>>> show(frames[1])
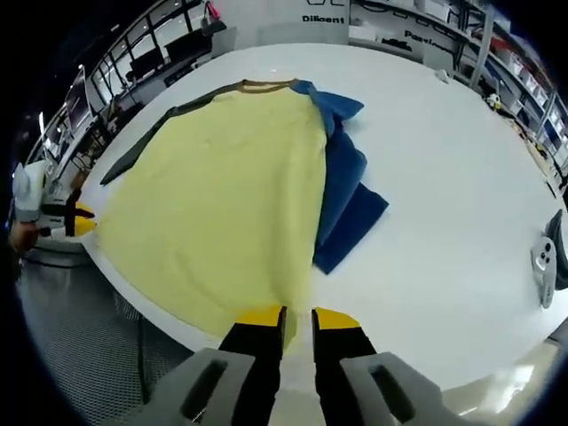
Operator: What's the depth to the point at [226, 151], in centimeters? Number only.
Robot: 21.7
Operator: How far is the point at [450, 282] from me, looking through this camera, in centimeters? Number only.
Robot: 12.7
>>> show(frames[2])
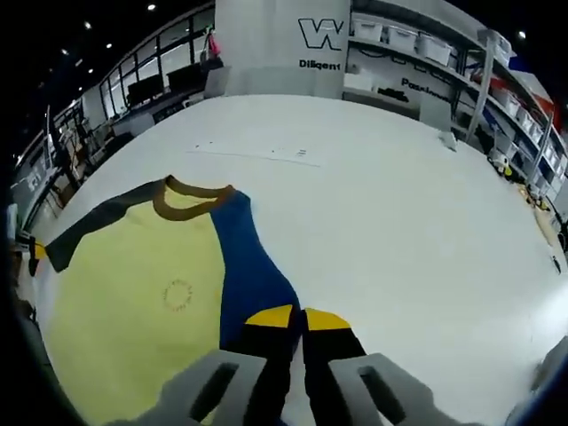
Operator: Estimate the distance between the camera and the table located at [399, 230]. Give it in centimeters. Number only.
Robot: 20.0
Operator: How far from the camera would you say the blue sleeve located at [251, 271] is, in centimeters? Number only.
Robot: 14.6
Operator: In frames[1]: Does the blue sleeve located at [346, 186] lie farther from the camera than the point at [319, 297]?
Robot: Yes.
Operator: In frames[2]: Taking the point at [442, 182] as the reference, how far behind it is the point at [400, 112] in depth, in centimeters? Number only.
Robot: 110.6
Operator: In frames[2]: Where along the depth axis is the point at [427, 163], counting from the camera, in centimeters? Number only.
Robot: 32.4
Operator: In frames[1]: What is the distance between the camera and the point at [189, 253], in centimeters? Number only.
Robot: 15.9
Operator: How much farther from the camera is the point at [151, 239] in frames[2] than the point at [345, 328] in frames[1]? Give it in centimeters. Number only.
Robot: 9.5
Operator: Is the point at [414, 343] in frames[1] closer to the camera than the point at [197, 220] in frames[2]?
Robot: Yes.
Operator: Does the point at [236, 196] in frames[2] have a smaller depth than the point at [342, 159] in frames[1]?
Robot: No.
